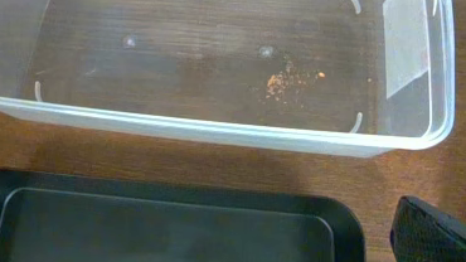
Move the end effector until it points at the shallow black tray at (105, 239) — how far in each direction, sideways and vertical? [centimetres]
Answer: Left 6.9 centimetres; down 16.9 centimetres.
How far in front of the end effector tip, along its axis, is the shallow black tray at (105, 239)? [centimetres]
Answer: Roughly 14.6 centimetres.
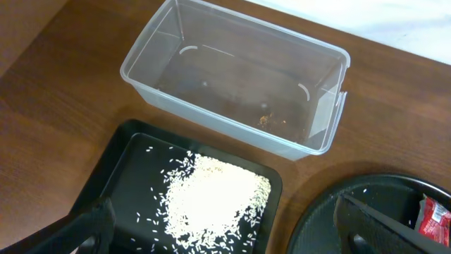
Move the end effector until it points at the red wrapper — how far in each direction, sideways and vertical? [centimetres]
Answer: Right 32.1 centimetres; down 20.5 centimetres.
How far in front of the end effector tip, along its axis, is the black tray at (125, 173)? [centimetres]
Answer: Roughly 22.9 centimetres.
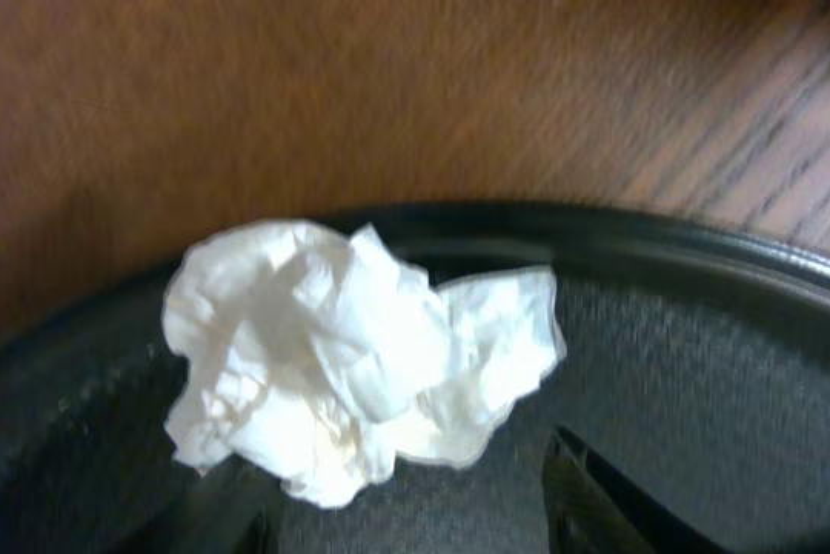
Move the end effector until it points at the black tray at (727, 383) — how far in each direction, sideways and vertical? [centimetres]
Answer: Right 7.2 centimetres; up 0.1 centimetres.
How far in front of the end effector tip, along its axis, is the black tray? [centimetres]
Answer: Roughly 2.0 centimetres.
